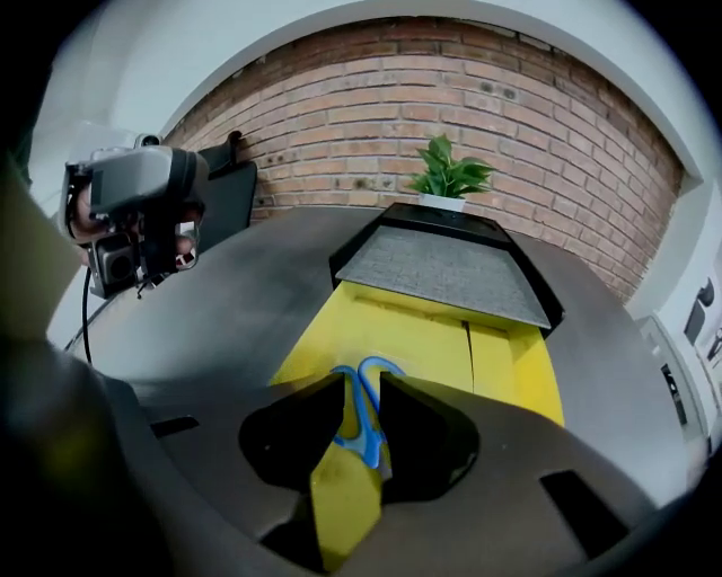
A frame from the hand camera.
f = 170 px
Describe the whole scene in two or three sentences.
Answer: A black gripper is at a pair of blue-handled scissors near an open yellow drawer or box on a dark grey table. A leafy green plant in a white pot sits at the back, in front of a brick wall. On the left, a hand holds another grey and black device.
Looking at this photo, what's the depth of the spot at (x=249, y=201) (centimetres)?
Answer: 55
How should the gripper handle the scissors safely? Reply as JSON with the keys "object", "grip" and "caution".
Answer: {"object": "scissors", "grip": "hold firmly by the handles with the blades kept closed", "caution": "keep the blades pointed away from people and move slowly"}
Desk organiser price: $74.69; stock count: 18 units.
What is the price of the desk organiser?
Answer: $74.69
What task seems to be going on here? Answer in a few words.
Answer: Moving scissors into or out of a drawer
